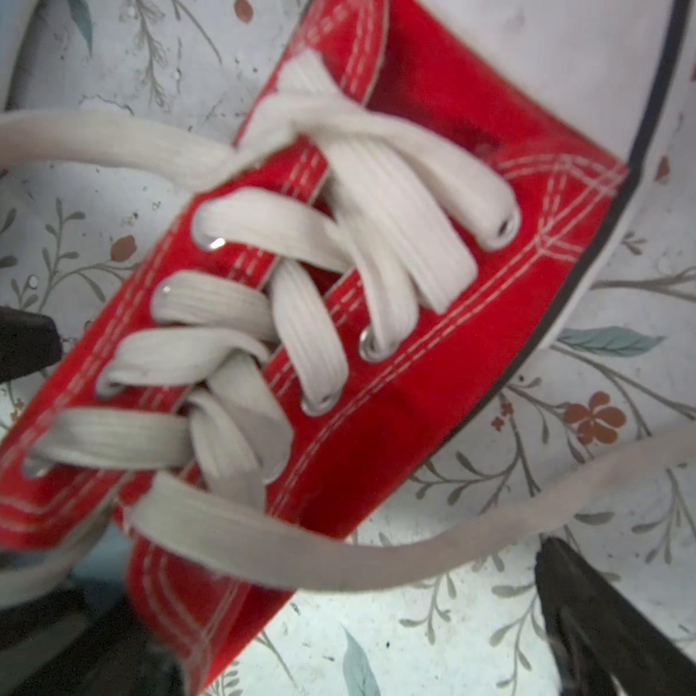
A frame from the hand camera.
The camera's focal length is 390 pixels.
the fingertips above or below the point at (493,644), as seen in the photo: above
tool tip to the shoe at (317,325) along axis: 0.009 m
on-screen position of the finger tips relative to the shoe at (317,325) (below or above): below
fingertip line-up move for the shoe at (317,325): 0.012 m left and 0.056 m up
